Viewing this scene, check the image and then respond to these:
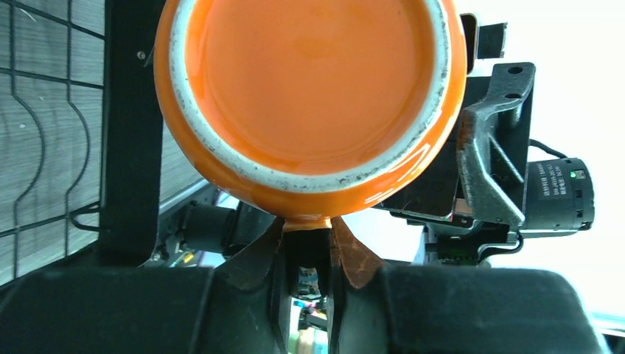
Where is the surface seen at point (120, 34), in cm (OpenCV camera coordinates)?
(-14.1, -10.7, 23.2)

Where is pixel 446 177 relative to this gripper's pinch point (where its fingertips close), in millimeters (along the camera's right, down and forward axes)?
(82, -19, 38)

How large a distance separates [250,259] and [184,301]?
4.6 cm

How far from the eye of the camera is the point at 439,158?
0.192m

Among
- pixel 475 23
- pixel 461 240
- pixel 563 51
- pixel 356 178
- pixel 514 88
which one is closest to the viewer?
pixel 356 178

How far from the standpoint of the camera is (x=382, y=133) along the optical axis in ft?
0.273

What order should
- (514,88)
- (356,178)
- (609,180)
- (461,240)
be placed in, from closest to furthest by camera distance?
(356,178)
(514,88)
(461,240)
(609,180)

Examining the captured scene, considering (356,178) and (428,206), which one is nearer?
(356,178)

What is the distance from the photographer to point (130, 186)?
24.6 cm

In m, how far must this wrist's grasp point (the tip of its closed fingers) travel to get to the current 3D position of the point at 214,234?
0.292

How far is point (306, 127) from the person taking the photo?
86 millimetres

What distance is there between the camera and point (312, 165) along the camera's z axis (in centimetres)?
8.2

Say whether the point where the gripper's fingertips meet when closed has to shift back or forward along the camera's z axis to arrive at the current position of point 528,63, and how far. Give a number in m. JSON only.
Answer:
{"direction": "forward", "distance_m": 0.038}

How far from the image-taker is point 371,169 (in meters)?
0.078

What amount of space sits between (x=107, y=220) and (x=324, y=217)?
234mm

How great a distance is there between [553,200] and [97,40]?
0.375m

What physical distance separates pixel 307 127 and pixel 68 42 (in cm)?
21.1

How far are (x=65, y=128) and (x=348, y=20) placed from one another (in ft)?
0.809

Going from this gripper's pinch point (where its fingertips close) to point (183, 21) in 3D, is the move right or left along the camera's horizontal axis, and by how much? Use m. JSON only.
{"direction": "left", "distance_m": 0.031}

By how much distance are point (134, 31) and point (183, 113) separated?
0.662 feet

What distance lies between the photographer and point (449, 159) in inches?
7.49

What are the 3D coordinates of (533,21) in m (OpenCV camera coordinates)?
(0.398, -0.284, 0.566)

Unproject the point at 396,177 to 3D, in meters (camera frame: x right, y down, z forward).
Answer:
(0.022, 0.000, 0.082)

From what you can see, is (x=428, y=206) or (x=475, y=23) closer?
(x=428, y=206)

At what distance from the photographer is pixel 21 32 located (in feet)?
0.649

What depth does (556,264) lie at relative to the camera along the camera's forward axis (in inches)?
27.12

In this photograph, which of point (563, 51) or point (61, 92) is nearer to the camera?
point (61, 92)
